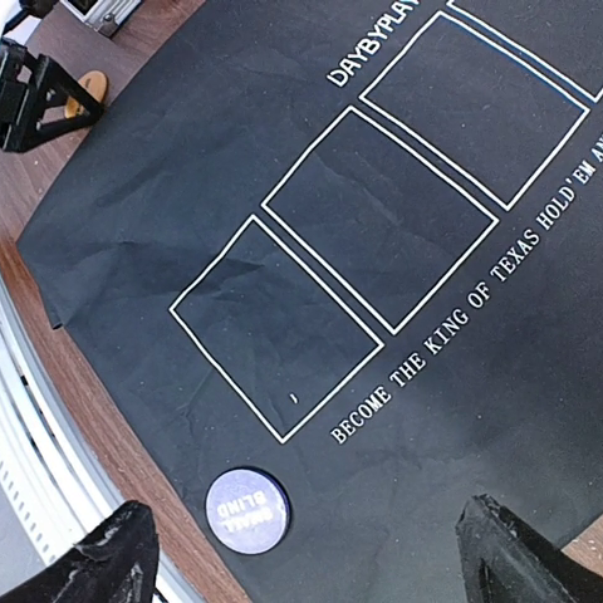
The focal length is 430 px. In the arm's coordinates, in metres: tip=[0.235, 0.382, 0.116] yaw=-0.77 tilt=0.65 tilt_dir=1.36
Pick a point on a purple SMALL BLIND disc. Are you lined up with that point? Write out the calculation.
Purple SMALL BLIND disc: pixel (246, 503)
Where the gripper would land if lowered vertically: (389, 442)
Offset right in the image ≈ -0.074 m
Offset up in the image ≈ -0.037 m
Image right, in the arm's axes = (cos(yaw), sin(yaw)) = (cos(-0.77), sin(-0.77)) = (0.718, -0.696)
Image up, in the arm's axes = (-sin(yaw), cos(yaw)) = (0.696, 0.718)
Move = offset right × image right + offset up × image up = -0.074 × (0.718, -0.696) + (-0.037) × (0.696, 0.718) = (-0.079, 0.025) m
Goal = tip + move = (0.235, 0.382) + (-0.079, 0.025) = (0.156, 0.407) m
Distance to move = √((-0.079)² + 0.025²) = 0.083 m
Lined up (within 0.02 m)? 0.083 ≥ 0.02, so no
